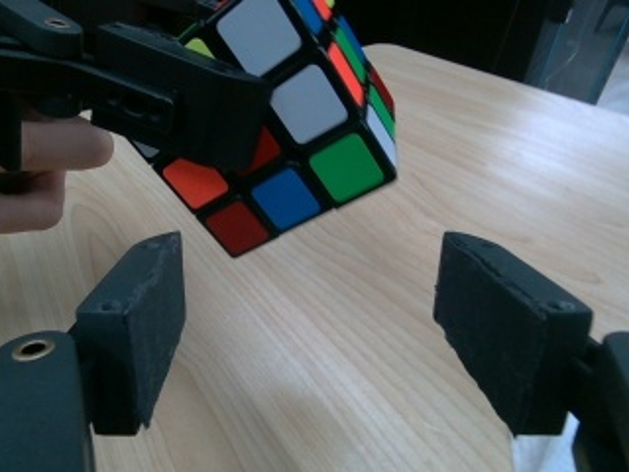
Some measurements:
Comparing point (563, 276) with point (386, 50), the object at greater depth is point (386, 50).
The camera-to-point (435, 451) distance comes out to 17.1 centimetres.
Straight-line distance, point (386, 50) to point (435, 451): 54.4 centimetres.
